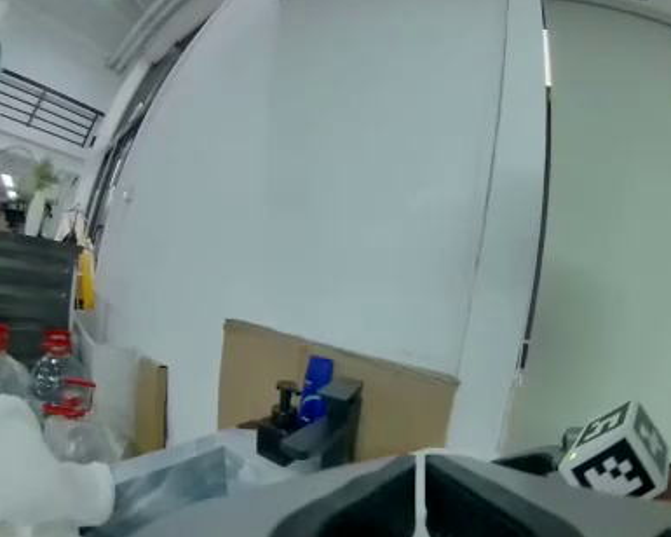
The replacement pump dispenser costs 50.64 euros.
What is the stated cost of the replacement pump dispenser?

50.64 euros

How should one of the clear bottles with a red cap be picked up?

Grip it gently around the body and keep it upright, so that it is neither crushed nor tipped over.

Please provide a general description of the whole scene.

The photo shows an indoor space dominated by a large, pale wall, with a brown panel standing against it. In front of the panel is a dark holder with a black pump dispenser and a blue item, while clear containers with red tops stand on the left. A cube with black-and-white square patterns is at the lower right, and dark gripper fingers are visible at the bottom edge.

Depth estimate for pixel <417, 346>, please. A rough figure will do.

42cm

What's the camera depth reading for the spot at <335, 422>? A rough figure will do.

33cm

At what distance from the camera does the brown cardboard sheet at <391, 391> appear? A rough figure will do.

40cm

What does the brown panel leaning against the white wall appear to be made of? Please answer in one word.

Cardboard

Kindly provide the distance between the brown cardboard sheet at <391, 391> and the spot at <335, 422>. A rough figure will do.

12cm

